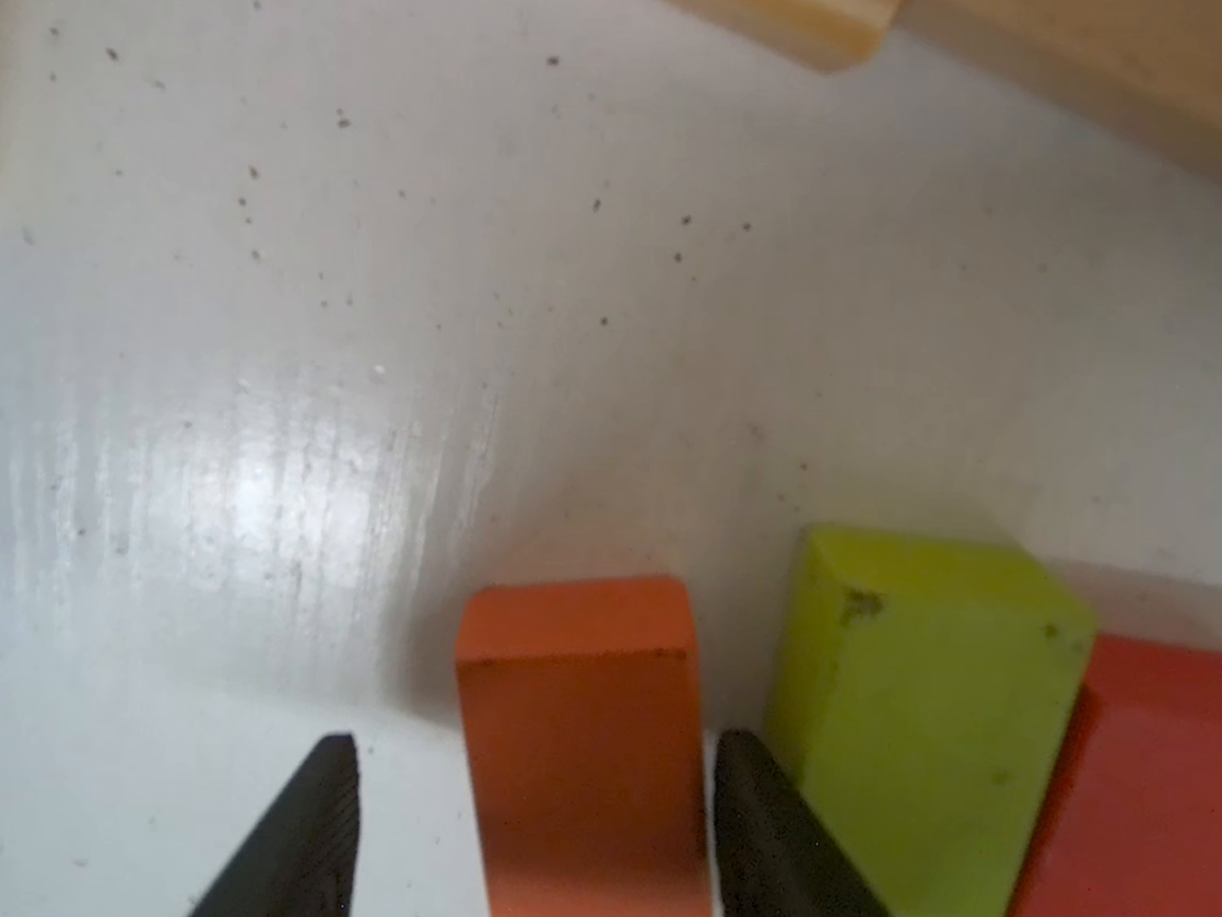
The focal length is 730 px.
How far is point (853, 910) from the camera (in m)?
0.068
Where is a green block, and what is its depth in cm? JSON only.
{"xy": [928, 685], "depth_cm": 8.8}
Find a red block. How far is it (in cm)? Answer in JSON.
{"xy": [1186, 802], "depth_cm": 9.1}
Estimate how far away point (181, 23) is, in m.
0.088
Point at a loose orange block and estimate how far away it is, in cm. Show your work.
Position in the image: (587, 742)
Endpoints: (476, 815), (704, 803)
Span in pixels = √((704 − 476)² + (815 − 803)²) = 228 px
Actual span ≈ 2.7 cm
Distance = focal length × actual span / span in pixels = 730 × 2.7 / 228 = 8.6 cm
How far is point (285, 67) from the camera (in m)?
0.089
